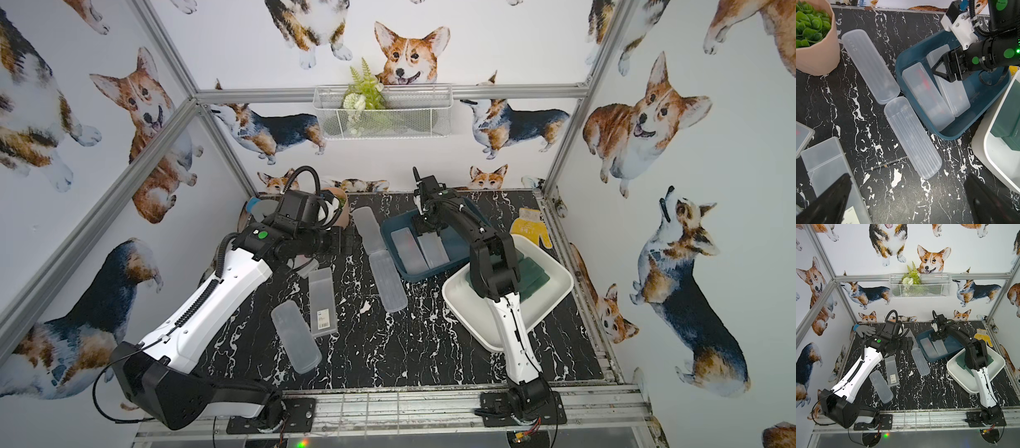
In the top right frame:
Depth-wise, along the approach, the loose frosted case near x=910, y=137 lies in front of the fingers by 21 cm.
